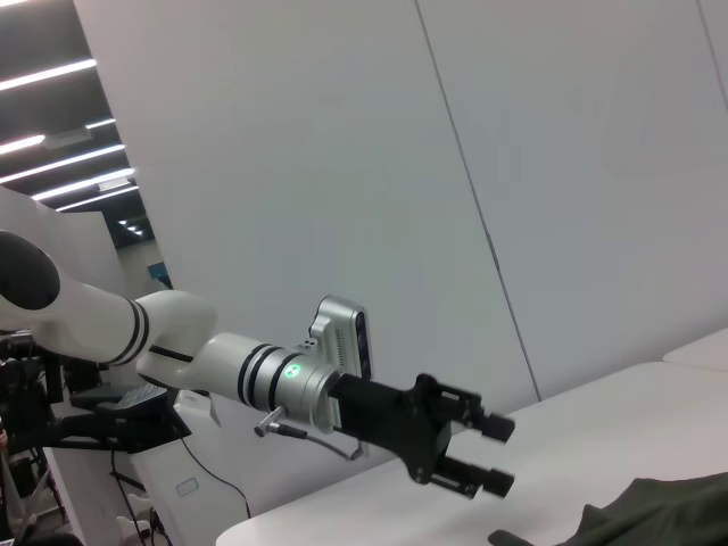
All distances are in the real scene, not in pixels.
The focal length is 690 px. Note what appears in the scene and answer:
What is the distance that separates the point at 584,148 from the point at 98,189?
4831mm

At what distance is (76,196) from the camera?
5124 mm

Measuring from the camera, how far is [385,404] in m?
0.55

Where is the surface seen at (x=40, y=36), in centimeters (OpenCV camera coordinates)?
(-188.6, -136.7, 396.8)

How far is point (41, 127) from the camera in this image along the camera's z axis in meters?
5.04

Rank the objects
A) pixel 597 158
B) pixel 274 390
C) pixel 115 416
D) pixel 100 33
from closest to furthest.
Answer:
pixel 274 390 < pixel 100 33 < pixel 597 158 < pixel 115 416

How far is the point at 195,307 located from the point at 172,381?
0.07 meters

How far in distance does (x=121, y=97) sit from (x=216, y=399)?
0.38 m

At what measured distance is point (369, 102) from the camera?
2.869 feet

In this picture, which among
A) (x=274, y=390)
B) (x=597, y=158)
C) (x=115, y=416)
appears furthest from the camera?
(x=115, y=416)

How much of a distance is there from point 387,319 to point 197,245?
0.25m

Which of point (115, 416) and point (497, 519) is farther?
point (115, 416)

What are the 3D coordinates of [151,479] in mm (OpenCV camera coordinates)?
(-504, 468, 1599)

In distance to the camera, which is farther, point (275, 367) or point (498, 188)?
point (498, 188)

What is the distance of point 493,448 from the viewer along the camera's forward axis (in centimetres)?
77.9

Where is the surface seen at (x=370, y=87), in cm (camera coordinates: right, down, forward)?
(-0.1, -24.0, 87.5)

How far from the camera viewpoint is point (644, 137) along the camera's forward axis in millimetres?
957

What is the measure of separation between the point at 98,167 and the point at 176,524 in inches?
162.07

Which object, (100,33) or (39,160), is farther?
(39,160)

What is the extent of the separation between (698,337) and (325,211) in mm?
550

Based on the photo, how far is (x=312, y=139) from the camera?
33.78 inches

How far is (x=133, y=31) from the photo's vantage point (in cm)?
82.0

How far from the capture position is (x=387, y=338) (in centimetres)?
87.8
